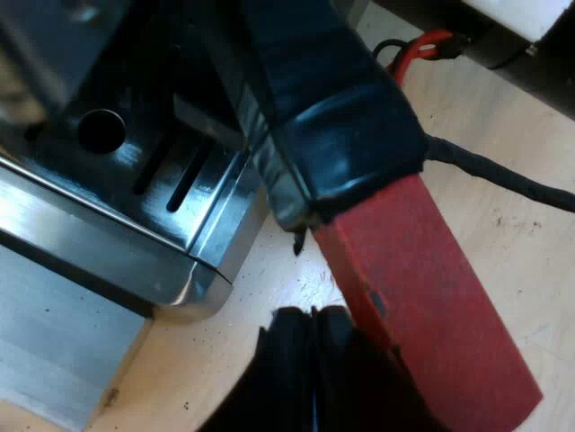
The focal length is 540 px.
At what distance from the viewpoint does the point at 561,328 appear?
30.9cm

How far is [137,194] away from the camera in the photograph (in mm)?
221

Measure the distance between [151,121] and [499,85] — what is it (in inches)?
8.37

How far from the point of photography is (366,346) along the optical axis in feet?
0.318

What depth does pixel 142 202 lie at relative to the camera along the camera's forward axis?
8.71 inches

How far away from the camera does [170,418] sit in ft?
0.855

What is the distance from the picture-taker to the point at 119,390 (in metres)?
0.258

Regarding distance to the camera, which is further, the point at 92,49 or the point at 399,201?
the point at 92,49

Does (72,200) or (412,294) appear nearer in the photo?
(412,294)

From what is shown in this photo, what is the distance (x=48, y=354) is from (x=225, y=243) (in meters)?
0.079

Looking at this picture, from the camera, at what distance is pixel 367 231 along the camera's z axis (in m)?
0.096

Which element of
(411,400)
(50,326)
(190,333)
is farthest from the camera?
(190,333)

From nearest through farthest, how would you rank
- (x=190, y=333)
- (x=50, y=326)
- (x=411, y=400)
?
(x=411, y=400)
(x=50, y=326)
(x=190, y=333)

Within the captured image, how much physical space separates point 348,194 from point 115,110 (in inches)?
6.32

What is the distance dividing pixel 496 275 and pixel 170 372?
0.601ft

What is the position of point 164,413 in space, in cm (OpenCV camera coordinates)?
(-6.2, 8.7, 26.1)

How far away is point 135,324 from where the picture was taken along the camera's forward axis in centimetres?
21.8

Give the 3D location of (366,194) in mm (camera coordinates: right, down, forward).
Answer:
(13, -6, 97)

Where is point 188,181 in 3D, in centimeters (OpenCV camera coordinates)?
(-4.4, -2.0, 22.7)

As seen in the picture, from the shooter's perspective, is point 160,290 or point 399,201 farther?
point 160,290

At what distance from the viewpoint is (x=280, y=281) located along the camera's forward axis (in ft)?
0.929

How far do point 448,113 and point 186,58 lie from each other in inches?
6.32

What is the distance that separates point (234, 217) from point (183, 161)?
1.23 inches
